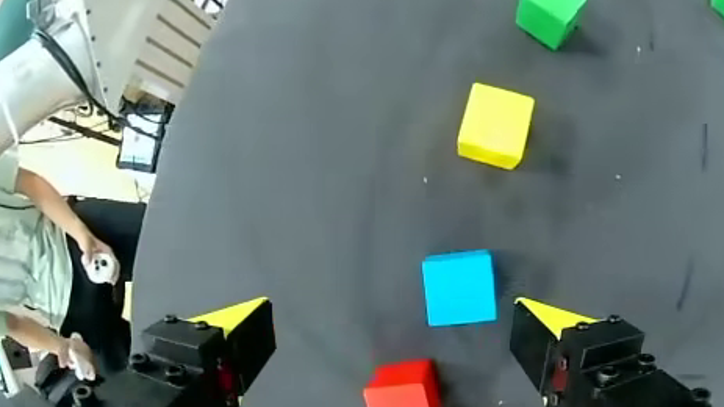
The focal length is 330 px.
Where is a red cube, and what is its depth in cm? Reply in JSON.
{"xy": [402, 390], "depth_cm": 13.2}
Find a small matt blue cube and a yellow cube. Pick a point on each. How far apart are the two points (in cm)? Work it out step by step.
Small matt blue cube: pixel (458, 280), depth ≈ 13.5 cm
Yellow cube: pixel (499, 113), depth ≈ 14.1 cm
Offset in the image plane ≈ 7.5 cm
Depth offset = 14.1 - 13.5 = 0.6 cm
Distance = sqrt(offset in the image plane^2 + depth offset^2) = sqrt(7.5^2 + 0.6^2) = 7.5 cm
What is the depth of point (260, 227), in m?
0.19
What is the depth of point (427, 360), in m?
0.16
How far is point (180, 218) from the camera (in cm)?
20.4
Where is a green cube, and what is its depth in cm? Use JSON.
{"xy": [552, 3], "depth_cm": 14.3}
